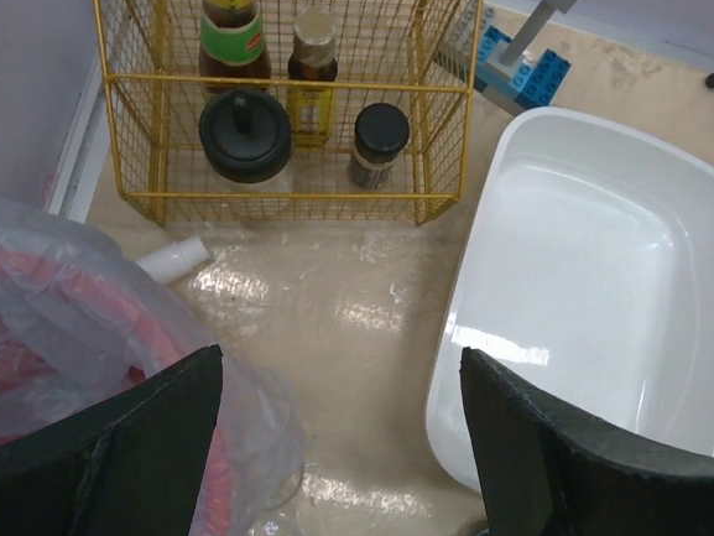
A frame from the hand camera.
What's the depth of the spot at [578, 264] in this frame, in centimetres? 51.2 cm.
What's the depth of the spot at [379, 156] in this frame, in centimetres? 35.8 cm.
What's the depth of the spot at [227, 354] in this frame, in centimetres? 26.0 cm.
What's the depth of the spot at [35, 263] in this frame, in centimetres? 23.0 cm.
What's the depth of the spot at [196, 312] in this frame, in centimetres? 45.6 cm.
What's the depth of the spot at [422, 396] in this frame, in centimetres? 47.1 cm.
